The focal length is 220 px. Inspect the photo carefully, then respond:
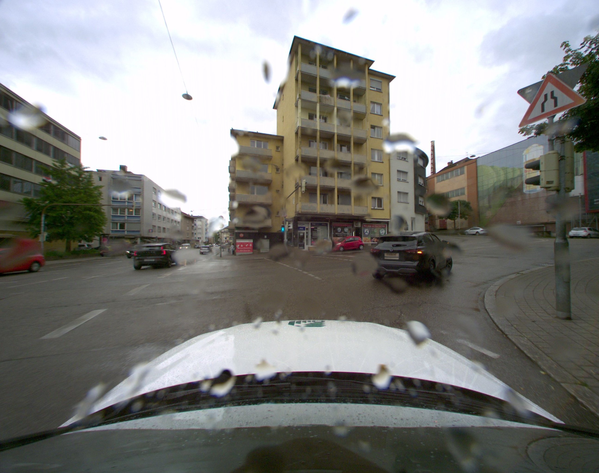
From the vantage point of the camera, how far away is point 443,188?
61.5 metres

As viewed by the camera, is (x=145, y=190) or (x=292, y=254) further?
(x=145, y=190)

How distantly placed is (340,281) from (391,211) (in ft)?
77.2

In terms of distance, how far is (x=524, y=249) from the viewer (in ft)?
48.4

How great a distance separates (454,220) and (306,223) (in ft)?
166

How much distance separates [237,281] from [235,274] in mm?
1798

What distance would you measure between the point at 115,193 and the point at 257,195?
111ft

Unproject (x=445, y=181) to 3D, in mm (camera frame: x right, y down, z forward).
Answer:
(38451, -14477, 60843)

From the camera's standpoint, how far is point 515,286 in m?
5.95

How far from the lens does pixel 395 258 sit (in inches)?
256

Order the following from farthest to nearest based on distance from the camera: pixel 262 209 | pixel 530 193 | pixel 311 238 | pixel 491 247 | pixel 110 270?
pixel 530 193, pixel 262 209, pixel 311 238, pixel 491 247, pixel 110 270

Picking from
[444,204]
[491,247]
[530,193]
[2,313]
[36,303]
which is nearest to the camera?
[2,313]

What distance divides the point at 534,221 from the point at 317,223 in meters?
43.9

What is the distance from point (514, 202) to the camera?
1746 inches

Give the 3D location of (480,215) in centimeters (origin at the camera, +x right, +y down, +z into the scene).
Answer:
(4054, -445, 5146)

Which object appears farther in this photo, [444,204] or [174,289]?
[444,204]

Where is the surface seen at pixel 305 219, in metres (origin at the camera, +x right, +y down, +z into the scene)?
(0.20, -1.65, 24.84)

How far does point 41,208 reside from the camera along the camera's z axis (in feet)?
86.0

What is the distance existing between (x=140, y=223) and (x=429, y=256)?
52030mm

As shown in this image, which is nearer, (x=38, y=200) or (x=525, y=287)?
(x=525, y=287)

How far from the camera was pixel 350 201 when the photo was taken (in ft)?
86.8

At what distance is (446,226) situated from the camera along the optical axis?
60.4 metres

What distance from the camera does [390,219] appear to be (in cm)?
2805
